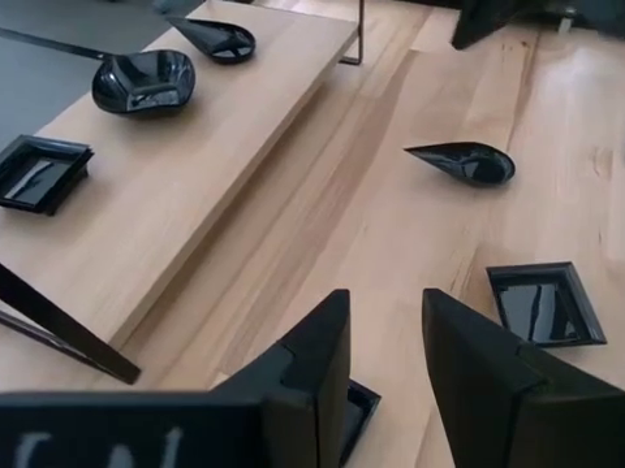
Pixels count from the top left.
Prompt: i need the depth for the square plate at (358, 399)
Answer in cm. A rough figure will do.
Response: 25 centimeters

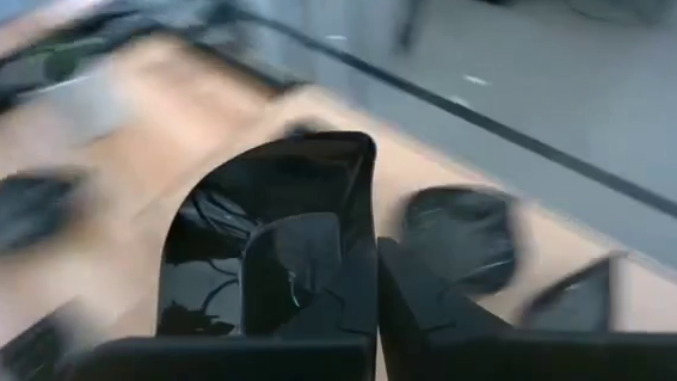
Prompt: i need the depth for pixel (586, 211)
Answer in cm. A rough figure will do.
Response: 130 centimeters

